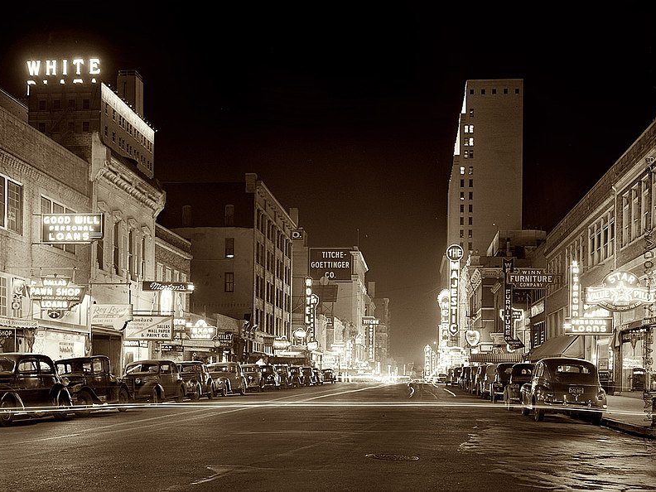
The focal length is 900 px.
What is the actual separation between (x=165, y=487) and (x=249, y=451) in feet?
13.7

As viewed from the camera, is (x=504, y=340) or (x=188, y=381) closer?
(x=188, y=381)

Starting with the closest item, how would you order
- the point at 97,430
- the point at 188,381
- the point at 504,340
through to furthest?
the point at 97,430, the point at 188,381, the point at 504,340

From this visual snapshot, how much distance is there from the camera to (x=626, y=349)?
39.9m

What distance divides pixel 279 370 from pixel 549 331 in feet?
57.7

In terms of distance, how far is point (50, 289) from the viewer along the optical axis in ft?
105

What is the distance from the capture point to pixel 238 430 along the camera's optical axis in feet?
64.2

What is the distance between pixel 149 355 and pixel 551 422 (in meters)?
29.3

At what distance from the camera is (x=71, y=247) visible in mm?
39333

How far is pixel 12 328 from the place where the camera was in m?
30.6

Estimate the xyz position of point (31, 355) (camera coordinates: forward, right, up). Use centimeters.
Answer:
(2340, -775, -286)

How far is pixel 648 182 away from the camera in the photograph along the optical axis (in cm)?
3526

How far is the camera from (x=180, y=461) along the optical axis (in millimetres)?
13654

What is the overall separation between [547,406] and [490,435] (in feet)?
19.8

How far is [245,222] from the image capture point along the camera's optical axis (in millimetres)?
78681

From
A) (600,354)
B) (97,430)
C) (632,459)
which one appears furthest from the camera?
(600,354)

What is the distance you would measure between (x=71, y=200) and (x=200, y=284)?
130 feet

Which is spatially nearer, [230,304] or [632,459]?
[632,459]

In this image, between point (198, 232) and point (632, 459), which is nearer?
point (632, 459)

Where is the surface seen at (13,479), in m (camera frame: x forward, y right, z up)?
(11.72, -4.11, -3.05)

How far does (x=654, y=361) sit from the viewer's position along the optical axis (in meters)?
34.5

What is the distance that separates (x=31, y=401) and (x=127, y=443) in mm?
7560

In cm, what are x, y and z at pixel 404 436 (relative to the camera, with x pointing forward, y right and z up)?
(1852, 158, -394)
